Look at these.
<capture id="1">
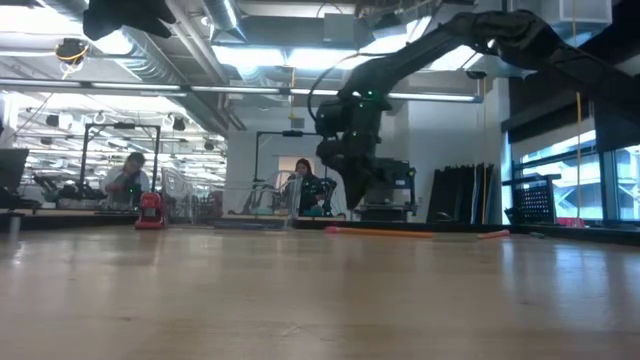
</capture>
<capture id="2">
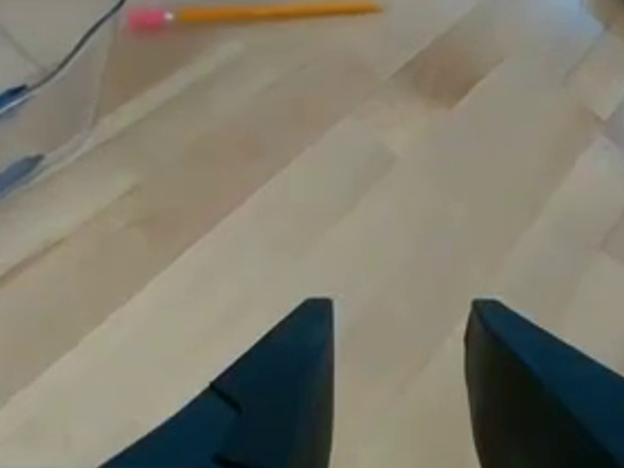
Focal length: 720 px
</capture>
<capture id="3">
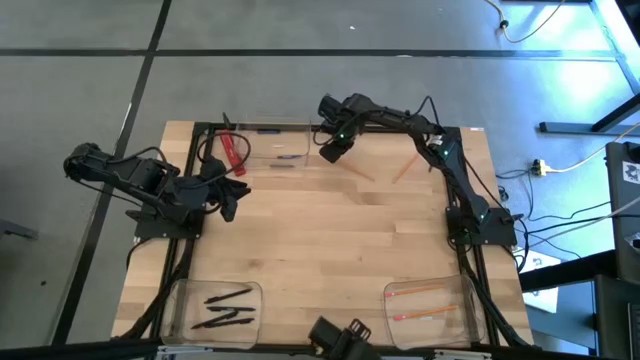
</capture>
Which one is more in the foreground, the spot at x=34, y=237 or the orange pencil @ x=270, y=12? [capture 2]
That would be the spot at x=34, y=237.
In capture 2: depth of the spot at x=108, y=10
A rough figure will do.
0.47 meters.
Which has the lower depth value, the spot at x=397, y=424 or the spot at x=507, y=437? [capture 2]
Closer: the spot at x=507, y=437
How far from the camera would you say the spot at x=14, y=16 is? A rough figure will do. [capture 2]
Close to 0.44 meters.
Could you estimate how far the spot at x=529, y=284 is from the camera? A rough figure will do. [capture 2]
The depth is 0.46 meters.
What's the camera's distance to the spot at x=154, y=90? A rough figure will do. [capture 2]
Depth: 0.45 meters.
